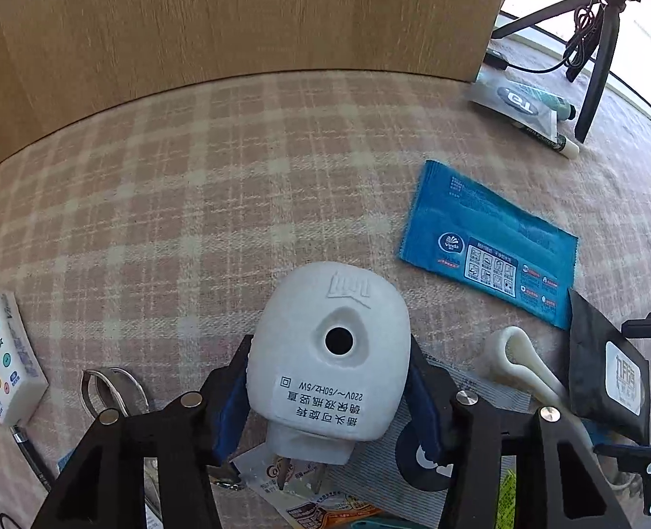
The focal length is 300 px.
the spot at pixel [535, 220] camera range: 15.1 cm
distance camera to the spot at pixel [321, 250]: 13.9 cm
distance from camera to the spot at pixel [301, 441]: 8.5 cm
